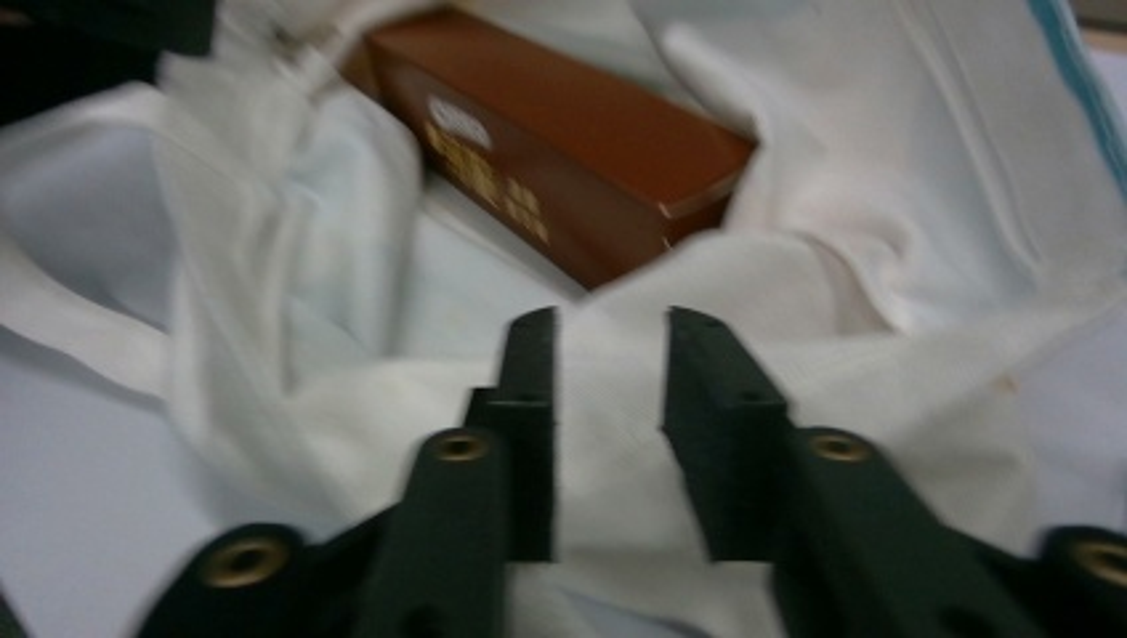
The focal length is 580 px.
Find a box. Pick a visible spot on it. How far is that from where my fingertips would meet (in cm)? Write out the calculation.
Where the fingertips would meet: at (608, 352), depth ≈ 11.2 cm
Box: at (604, 171), depth ≈ 17.2 cm
Forward = object depth − fingertip depth = 17.2 − 11.2 = 6.0 cm
Right of the fingertips ≈ 0.4 cm
Down from the fingertips ≈ -5.0 cm
Distance = √(forward² + right² + down²) = √(6.0² + 0.4² + (-5.0)²) = 7.8 cm
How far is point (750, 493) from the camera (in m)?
0.077
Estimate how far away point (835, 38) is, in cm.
18.4
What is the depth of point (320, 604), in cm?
5.8
